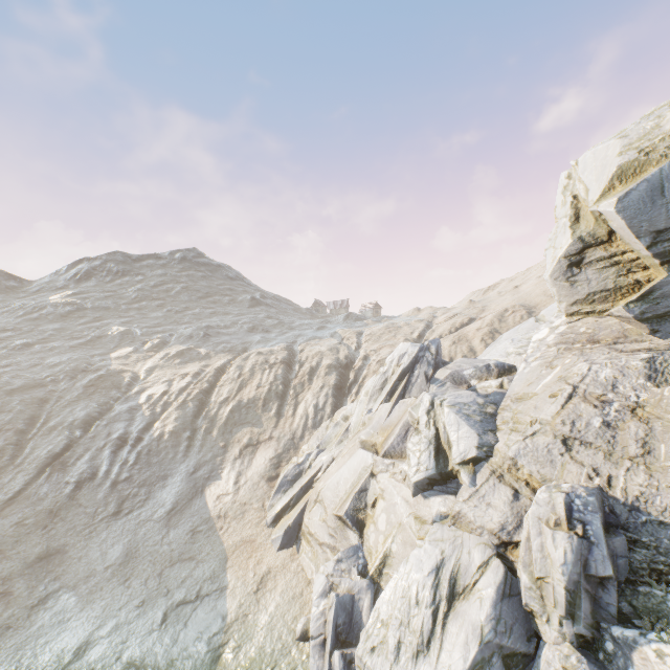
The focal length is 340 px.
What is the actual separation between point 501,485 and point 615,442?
13.8 feet

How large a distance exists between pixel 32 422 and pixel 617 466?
1867 inches

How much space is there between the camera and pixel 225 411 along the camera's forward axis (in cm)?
3550

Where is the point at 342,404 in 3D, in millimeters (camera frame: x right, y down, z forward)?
(804, 7131, 34312)

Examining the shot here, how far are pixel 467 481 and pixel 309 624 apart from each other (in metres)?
9.66

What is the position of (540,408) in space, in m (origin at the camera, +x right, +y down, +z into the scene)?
(8.78, 3.15, 14.30)

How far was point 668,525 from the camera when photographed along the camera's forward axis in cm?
954

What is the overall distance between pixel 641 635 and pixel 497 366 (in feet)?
41.1

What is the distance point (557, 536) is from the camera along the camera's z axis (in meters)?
9.91

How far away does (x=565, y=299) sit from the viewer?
16969mm

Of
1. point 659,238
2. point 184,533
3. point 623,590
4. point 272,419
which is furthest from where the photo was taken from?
point 272,419

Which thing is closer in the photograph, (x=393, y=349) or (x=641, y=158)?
(x=641, y=158)

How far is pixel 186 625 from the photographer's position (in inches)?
660

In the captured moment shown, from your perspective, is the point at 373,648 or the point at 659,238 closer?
the point at 373,648

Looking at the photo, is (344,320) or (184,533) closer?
(184,533)

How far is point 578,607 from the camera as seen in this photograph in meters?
9.22

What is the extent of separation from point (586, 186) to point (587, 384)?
385 inches

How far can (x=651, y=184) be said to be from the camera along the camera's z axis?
12.1m

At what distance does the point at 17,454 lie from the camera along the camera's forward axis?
30.5 metres

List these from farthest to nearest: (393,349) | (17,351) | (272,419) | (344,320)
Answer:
(344,320) → (17,351) → (393,349) → (272,419)

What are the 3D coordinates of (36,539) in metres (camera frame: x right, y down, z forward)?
(-20.52, 14.05, 23.00)

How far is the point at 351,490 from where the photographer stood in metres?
19.8

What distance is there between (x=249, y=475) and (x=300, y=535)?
8326 mm
